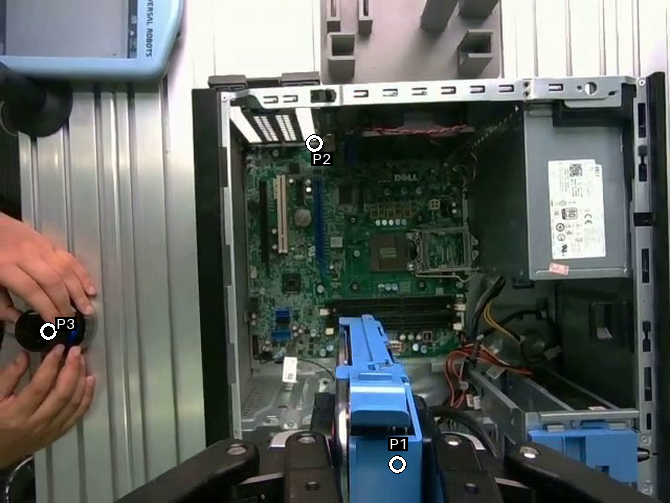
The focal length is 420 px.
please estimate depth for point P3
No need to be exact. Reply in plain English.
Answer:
The depth of point P3 is 44 cm.
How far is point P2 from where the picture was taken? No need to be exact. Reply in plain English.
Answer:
The distance from the camera to point P2 is 46 cm.
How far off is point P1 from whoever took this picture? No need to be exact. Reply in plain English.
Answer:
In camera coordinates, point P1 has a depth of 12 cm.
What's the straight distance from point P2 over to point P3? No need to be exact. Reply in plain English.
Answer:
The straight-line distance between point P2 and point P3 is 36 cm.
